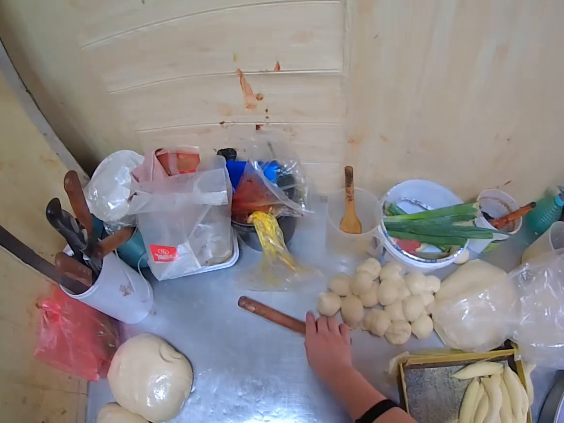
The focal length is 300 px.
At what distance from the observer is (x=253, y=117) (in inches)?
21.37

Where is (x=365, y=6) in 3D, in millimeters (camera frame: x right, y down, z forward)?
(105, -277, 325)

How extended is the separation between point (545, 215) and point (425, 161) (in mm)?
408

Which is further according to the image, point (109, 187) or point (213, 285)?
point (213, 285)

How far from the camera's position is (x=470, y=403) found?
0.434 m

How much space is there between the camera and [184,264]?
53.3cm

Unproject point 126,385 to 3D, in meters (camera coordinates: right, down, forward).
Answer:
(-0.338, 0.361, 0.493)

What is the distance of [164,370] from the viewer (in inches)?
20.17

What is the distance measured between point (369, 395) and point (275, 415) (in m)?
0.211

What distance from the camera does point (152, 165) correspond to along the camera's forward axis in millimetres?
522

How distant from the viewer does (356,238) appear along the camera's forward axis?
0.582m

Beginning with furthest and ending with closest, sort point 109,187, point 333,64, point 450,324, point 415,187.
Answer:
point 415,187, point 109,187, point 450,324, point 333,64

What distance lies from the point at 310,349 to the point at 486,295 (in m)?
0.346

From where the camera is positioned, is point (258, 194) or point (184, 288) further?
point (184, 288)

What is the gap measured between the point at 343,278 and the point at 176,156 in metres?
0.417

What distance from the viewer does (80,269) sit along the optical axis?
1.308 ft

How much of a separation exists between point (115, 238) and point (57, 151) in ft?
0.833

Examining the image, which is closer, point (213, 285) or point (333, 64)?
point (333, 64)

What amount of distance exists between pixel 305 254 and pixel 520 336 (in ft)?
1.722

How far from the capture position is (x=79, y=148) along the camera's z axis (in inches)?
26.55

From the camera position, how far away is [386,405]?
1.227 feet

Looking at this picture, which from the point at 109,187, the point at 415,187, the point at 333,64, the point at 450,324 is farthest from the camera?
the point at 415,187

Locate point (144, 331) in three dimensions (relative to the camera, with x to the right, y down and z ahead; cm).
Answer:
(-32.5, 27.6, 60.9)
